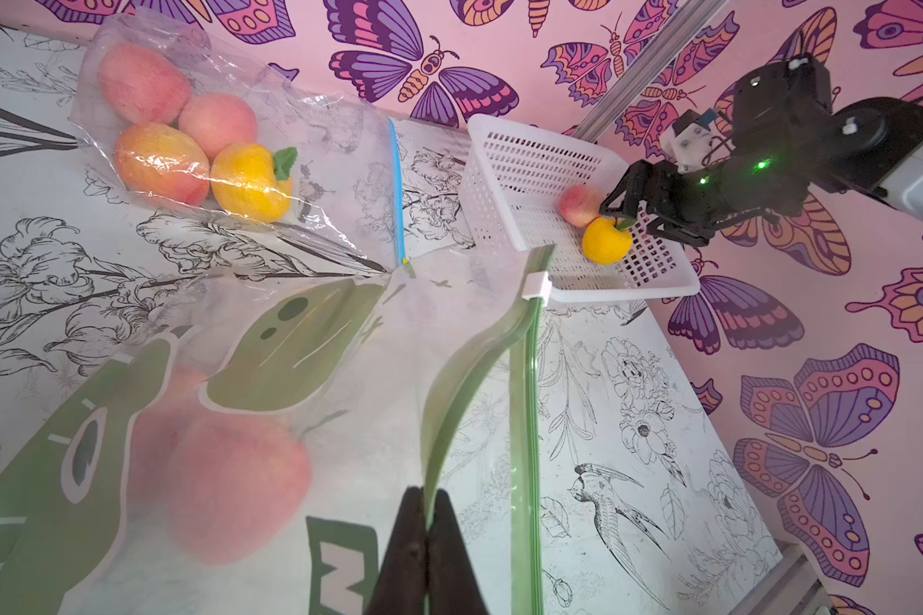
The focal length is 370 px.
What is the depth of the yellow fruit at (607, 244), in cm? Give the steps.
Actual span ~ 7.1 cm
Opposite edges: (586, 229), (624, 256)
Apparent span = sqrt((624 - 586)**2 + (256 - 229)**2) = 47 px
Depth = focal length * actual span / apparent span = 370 * 7.1 / 47 = 55.9 cm
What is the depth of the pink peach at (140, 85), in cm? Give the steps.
Actual span ~ 6.6 cm
Opposite edges: (121, 115), (161, 55)
Apparent span = sqrt((161 - 121)**2 + (115 - 55)**2) = 72 px
Depth = focal length * actual span / apparent span = 370 * 6.6 / 72 = 33.9 cm
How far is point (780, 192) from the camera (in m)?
0.355
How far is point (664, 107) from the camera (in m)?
0.669
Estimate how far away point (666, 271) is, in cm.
58.1
